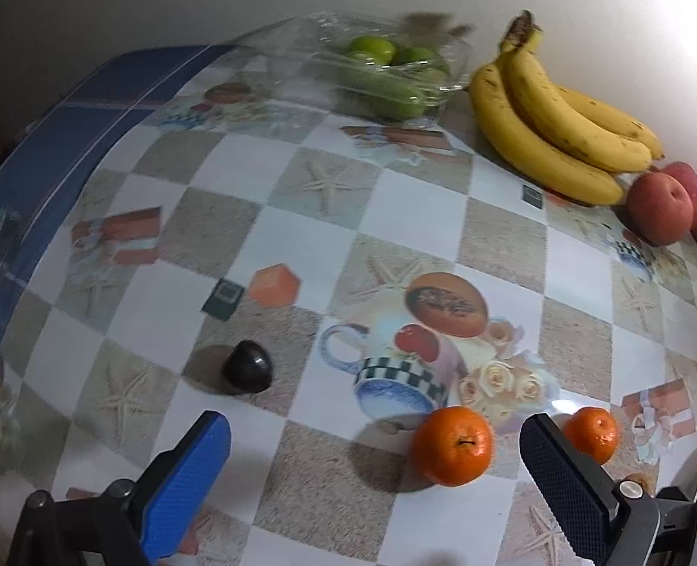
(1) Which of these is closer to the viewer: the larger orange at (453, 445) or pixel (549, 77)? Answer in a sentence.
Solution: Between the larger orange at (453, 445) and pixel (549, 77), the one more in the foreground is the larger orange at (453, 445).
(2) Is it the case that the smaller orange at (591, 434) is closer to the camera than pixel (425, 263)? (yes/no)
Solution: yes
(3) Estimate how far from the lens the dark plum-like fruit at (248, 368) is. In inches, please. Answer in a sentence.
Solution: The dark plum-like fruit at (248, 368) sits 6.4 inches from the camera.
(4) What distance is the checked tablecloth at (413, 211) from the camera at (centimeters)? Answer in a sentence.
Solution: From the lens, the checked tablecloth at (413, 211) is about 23.5 centimeters away.
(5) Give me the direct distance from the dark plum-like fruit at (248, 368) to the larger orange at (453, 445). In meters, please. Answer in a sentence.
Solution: The real-world distance between the dark plum-like fruit at (248, 368) and the larger orange at (453, 445) is approximately 0.103 meters.
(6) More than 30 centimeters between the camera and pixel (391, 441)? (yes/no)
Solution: no
